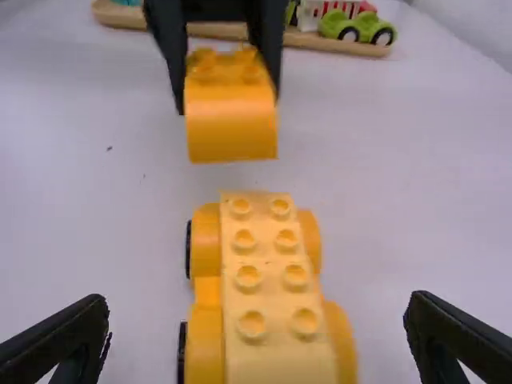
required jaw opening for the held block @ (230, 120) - 3.2 cm
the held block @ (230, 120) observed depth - 10.7 cm
